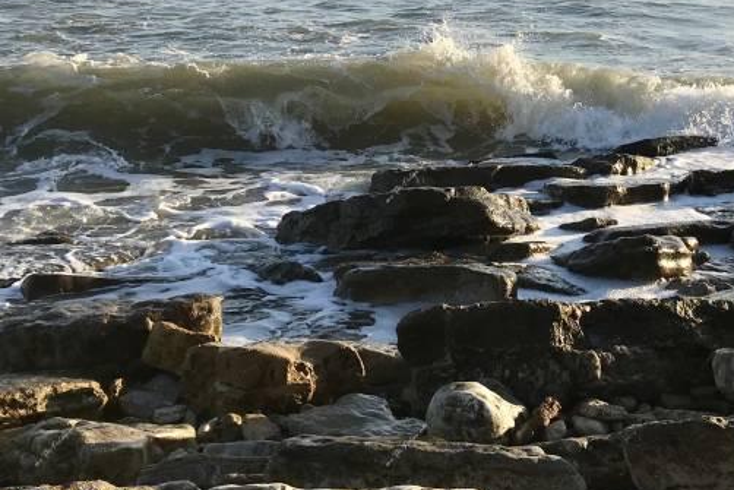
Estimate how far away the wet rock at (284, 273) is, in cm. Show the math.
Edge pixels: (256, 273), (316, 270)
Physical size: about 33.8 cm
Size in pixels = sqrt((316 - 256)^2 + (273 - 270)^2) = 60 px
Focal length: about 1130 px
Depth = focal length * physical size / size in pixels = 1130 * 33.8 / 60 = 636.6 cm
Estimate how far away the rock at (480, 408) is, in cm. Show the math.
Edge pixels: (426, 409), (522, 415)
Physical size: about 33.5 cm
Size in pixels = sqrt((522 - 426)^2 + (415 - 409)^2) = 96 px
Depth = focal length * physical size / size in pixels = 1130 * 33.5 / 96 = 394.3 cm
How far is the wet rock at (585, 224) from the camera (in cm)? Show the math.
Edge pixels: (563, 230), (613, 218)
Physical size: about 32.9 cm
Size in pixels = sqrt((613 - 563)^2 + (230 - 218)^2) = 51 px
Depth = focal length * physical size / size in pixels = 1130 * 32.9 / 51 = 729.0 cm
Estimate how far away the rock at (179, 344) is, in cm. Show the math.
Edge pixels: (152, 324), (215, 342)
Physical size: about 27.5 cm
Size in pixels = sqrt((215 - 152)^2 + (342 - 324)^2) = 66 px
Depth = focal length * physical size / size in pixels = 1130 * 27.5 / 66 = 470.8 cm
